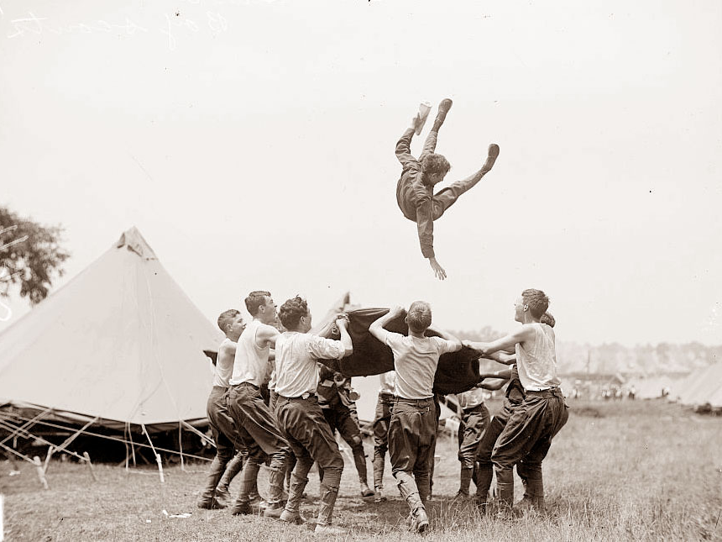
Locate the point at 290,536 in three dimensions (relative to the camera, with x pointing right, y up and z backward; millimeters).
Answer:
(-518, -1937, -4894)

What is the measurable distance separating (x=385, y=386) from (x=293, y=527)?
262 centimetres

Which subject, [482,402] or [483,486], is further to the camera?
[482,402]

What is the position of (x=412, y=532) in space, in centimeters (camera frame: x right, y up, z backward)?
(39, -197, -506)

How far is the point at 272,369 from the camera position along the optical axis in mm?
7168

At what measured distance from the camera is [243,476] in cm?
584

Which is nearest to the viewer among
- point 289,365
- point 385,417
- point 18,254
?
point 289,365

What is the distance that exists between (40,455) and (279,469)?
5333 millimetres

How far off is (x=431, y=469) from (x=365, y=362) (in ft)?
3.97

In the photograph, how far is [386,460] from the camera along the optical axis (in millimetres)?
11539

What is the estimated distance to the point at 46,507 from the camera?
20.6 ft

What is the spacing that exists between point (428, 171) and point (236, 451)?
3232mm

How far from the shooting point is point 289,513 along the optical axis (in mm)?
5406

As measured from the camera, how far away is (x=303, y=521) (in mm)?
5469

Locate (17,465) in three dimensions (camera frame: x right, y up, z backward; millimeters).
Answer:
(-4463, -2518, -8703)

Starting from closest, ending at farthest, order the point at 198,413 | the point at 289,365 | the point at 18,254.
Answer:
1. the point at 289,365
2. the point at 198,413
3. the point at 18,254

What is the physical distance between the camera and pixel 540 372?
18.1 ft

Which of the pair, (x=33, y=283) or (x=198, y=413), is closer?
(x=198, y=413)

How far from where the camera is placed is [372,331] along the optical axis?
5.57 metres

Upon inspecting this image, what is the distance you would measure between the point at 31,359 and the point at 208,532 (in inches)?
225

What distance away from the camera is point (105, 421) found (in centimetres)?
885

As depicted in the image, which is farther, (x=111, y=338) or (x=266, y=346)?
(x=111, y=338)

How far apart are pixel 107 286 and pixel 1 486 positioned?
13.5ft
